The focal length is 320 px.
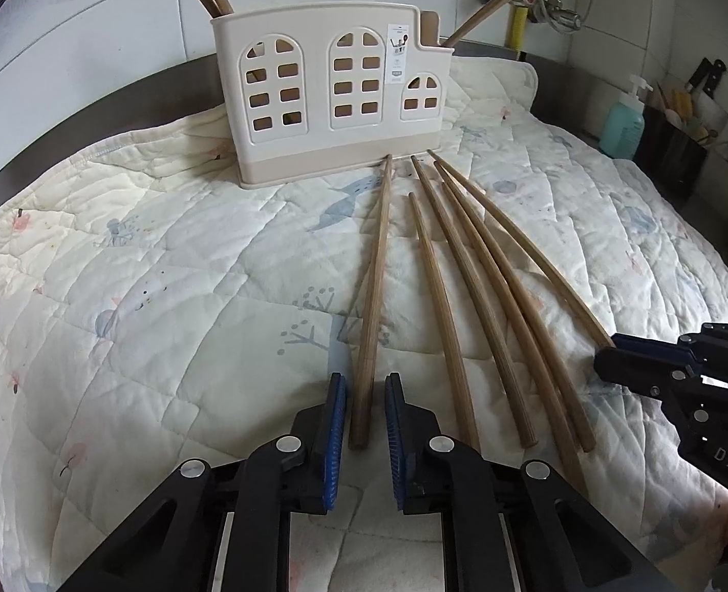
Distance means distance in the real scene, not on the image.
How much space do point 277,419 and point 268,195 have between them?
170mm

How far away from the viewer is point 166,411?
0.114 meters

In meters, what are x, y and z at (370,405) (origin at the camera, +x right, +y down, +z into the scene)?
(0.003, 0.043, 0.120)

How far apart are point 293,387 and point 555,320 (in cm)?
13.5

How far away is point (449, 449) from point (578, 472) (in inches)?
3.01

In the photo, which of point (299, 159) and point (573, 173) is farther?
point (573, 173)

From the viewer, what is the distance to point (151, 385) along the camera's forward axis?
0.122 m

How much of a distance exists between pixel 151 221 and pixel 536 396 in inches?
11.21

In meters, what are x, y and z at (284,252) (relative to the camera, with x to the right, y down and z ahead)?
(-0.046, -0.025, 0.179)

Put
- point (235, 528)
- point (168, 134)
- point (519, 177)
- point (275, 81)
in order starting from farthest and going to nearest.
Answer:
point (519, 177) > point (168, 134) > point (275, 81) > point (235, 528)

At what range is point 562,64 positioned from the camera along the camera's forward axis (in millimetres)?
377

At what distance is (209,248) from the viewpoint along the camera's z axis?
0.602 feet

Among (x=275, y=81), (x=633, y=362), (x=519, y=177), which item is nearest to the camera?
(x=633, y=362)

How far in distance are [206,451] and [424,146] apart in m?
0.283

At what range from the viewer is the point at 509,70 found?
33.6 cm

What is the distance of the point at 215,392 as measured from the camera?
0.122 metres

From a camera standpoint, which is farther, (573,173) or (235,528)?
(573,173)

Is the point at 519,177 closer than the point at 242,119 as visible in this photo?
No

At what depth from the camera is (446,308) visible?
147 millimetres

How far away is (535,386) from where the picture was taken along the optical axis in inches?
4.85

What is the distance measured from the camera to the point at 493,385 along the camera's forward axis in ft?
0.409

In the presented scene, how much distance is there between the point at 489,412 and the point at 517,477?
0.054 metres

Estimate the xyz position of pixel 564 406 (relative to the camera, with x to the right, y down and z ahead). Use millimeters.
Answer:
(90, 49, 114)
